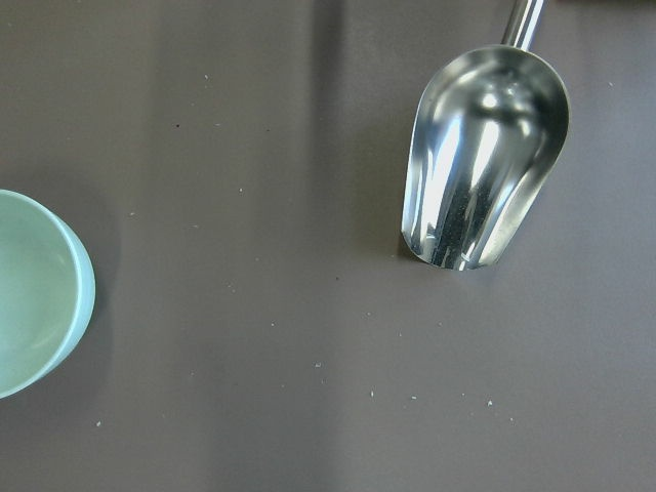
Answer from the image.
[INFO] point column 407, row 109 range from camera: 35.1 cm.
[INFO] depth to point column 45, row 90: 36.8 cm.
[INFO] point column 323, row 186 distance to camera: 34.9 cm.
